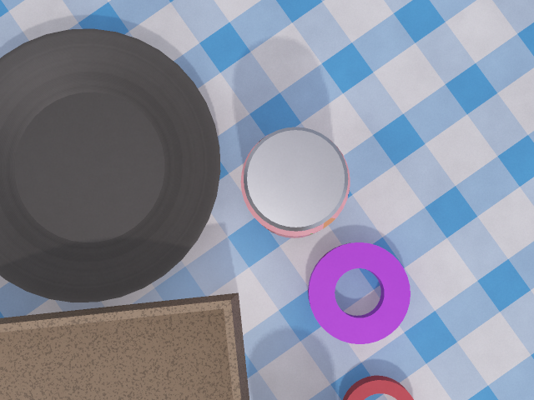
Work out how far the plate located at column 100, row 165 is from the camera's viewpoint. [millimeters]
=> 553 millimetres
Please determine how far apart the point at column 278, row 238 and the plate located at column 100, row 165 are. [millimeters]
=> 130 millimetres
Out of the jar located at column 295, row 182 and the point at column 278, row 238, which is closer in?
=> The jar located at column 295, row 182
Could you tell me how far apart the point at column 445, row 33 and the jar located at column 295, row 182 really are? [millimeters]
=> 188 millimetres
